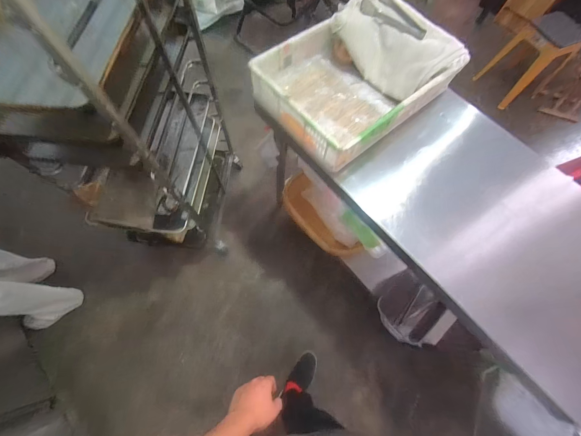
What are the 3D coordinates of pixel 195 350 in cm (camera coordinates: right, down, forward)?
(-48.3, 67.8, 129.8)

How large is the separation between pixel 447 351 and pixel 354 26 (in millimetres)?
1613

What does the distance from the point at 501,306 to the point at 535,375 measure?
0.956 ft

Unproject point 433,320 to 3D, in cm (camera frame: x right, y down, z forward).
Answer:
(62.8, 44.7, 111.0)

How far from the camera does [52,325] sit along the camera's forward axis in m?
1.228

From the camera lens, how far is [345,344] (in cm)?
131.0

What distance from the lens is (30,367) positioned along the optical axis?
1.151 m

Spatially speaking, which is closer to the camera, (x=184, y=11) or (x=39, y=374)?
(x=184, y=11)

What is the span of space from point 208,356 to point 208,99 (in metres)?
1.241

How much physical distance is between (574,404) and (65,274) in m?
2.363

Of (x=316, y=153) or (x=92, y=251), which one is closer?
(x=316, y=153)

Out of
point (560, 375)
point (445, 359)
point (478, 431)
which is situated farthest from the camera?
point (445, 359)

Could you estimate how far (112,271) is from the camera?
4.780 ft

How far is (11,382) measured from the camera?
108.0 cm

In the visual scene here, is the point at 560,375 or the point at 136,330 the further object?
the point at 136,330

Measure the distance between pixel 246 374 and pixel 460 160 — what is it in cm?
148.4

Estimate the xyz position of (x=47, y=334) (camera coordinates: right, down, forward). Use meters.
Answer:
(-1.161, 0.555, 1.212)

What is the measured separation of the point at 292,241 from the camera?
57.67 inches

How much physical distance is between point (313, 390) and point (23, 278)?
147.8 cm

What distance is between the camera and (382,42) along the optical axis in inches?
34.07

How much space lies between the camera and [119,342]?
1.306m

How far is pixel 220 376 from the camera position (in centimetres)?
124.0

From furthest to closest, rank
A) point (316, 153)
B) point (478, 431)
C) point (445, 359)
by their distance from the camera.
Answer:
point (445, 359) > point (478, 431) > point (316, 153)
